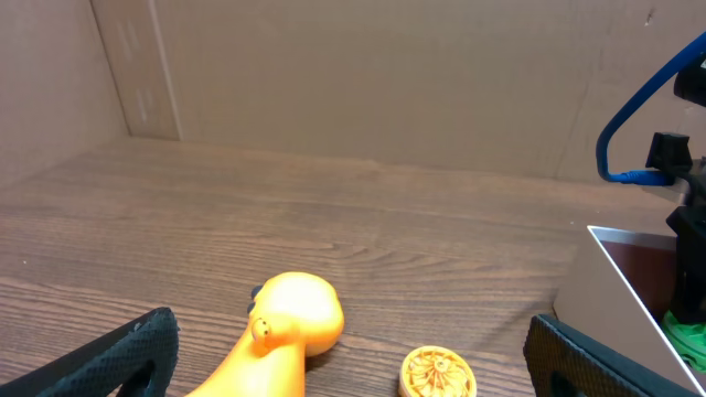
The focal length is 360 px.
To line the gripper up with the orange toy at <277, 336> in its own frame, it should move 4.5 centimeters to the left and 9.3 centimeters down.
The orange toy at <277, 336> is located 13.3 centimeters from the end effector's fingertips.
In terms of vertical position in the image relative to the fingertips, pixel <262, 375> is further down.
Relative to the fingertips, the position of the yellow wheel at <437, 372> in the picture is lower.
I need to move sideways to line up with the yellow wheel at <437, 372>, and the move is 5.9 centimeters to the right.
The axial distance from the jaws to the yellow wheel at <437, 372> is 10.0 centimeters.
